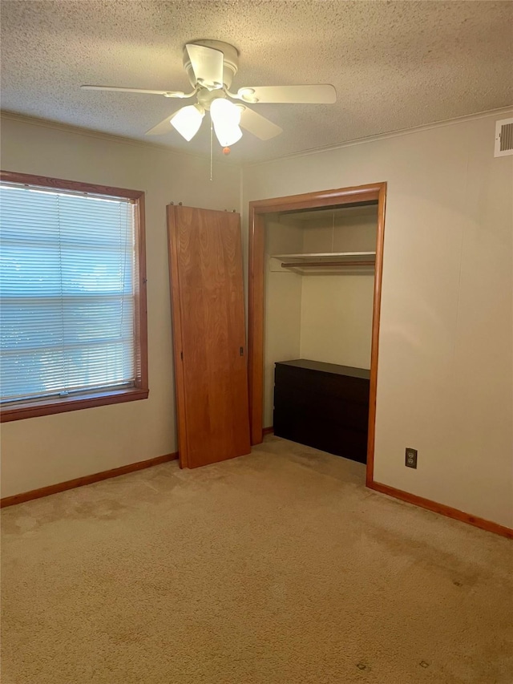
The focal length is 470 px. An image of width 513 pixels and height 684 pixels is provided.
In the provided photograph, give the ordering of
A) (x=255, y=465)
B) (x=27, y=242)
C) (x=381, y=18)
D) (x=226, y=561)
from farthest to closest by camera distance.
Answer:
(x=255, y=465), (x=27, y=242), (x=226, y=561), (x=381, y=18)

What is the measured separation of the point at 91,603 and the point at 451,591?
5.79 ft

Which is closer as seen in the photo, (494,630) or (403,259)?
(494,630)

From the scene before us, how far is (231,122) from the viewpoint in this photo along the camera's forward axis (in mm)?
2033

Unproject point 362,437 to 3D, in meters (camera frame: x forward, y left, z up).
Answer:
(4.00, -0.90, -0.81)

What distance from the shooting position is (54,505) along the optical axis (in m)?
3.18

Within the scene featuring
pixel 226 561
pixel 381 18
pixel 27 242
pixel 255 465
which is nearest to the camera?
pixel 381 18

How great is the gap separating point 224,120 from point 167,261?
1.92m

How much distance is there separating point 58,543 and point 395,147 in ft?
10.8

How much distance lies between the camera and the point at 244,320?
4277 millimetres

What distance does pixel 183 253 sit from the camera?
12.5 feet

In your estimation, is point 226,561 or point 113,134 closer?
point 226,561

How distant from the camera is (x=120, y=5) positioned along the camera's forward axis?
1.74 metres

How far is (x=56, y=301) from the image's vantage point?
131 inches

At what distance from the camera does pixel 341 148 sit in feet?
11.6

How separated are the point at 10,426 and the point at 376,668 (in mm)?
2575

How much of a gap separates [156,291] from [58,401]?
1.12 meters

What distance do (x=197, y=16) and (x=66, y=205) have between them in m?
1.89

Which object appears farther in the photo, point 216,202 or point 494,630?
point 216,202

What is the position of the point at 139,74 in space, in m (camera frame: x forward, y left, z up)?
(2.33, 0.58, 1.32)

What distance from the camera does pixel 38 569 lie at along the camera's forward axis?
2484mm

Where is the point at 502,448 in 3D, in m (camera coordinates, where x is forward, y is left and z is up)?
(2.87, -1.50, -0.65)

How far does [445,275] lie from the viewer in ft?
9.99
